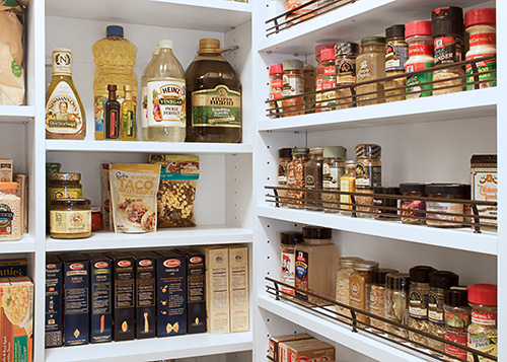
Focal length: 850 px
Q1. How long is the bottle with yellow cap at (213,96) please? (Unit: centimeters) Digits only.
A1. 23

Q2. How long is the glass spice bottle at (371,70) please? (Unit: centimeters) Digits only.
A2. 12

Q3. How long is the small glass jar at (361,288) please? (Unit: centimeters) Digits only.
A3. 12

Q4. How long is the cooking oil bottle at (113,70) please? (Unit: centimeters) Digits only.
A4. 25

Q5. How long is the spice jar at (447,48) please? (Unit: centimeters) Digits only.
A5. 14

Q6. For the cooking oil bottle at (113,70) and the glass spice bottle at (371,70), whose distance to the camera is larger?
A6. cooking oil bottle

